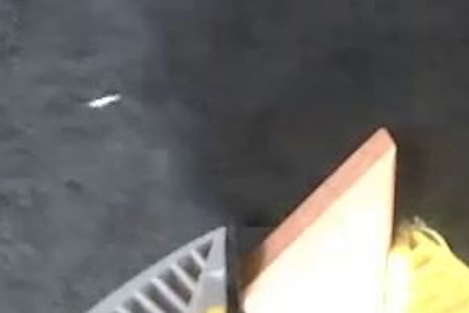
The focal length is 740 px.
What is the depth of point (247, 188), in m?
0.11
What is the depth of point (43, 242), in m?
0.12
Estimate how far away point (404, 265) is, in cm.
11.4
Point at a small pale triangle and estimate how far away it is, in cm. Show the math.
Location: (338, 265)
Edges: (256, 257), (387, 265)
Size in pixels = sqrt((387 - 256)**2 + (265 - 257)**2) = 131 px
Physical size ~ 2.0 cm
Depth = focal length * physical size / size in pixels = 740 * 2.0 / 131 = 11.3 cm
